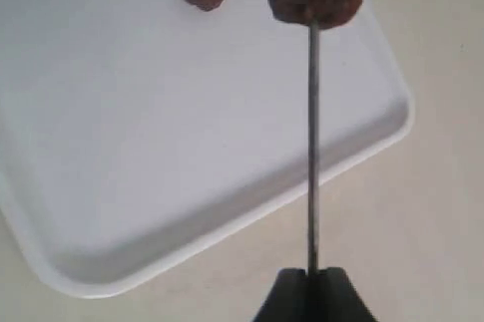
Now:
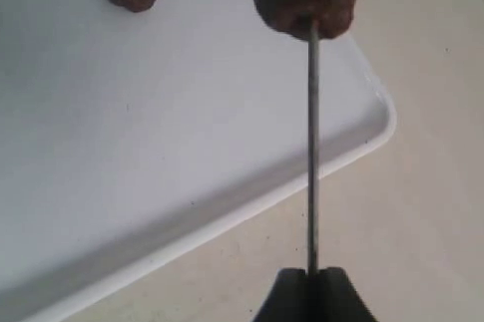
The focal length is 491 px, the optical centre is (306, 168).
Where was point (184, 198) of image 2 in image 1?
[240, 181]
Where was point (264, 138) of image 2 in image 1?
[305, 129]
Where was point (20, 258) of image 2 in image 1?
[119, 226]
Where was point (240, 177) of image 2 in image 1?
[284, 164]
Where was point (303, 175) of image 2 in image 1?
[333, 166]
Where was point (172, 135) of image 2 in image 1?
[232, 124]
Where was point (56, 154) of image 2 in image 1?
[143, 139]
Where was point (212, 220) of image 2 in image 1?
[262, 201]
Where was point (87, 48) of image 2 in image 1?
[165, 43]
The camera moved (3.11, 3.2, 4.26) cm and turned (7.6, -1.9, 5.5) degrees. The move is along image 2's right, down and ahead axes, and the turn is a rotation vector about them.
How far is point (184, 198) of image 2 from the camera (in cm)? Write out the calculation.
Same point in image 1: (240, 181)
Lens distortion: small
With the camera's turn undone = (240, 181) rotated by (-7.6, 1.9, -5.5) degrees = (260, 252)
Disparity in x = 260 − 184 = 76 px
Pixels from centre = 260 − 306 = -46 px
Depth = (focal length × move right − pixels from centre × move ahead) ÷ disparity = (491 × 3.11 − (-46) × 4.26) ÷ 76 = (1527.01 − (-195.96)) ÷ 76 = 1722.97 ÷ 76 = 22.7 cm
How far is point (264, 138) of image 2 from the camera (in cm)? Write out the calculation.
Same point in image 1: (305, 129)
Lens distortion: small
With the camera's turn undone = (305, 129) rotated by (-7.6, 1.9, -5.5) degrees = (321, 194)
Disparity in x = 321 − 264 = 57 px
Pixels from centre = 321 − 306 = 15 px
Depth = (focal length × move right − pixels from centre × move ahead) ÷ disparity = (491 × 3.11 − 15 × 4.26) ÷ 57 = (1527.01 − 63.9) ÷ 57 = 1463.11 ÷ 57 = 25.7 cm
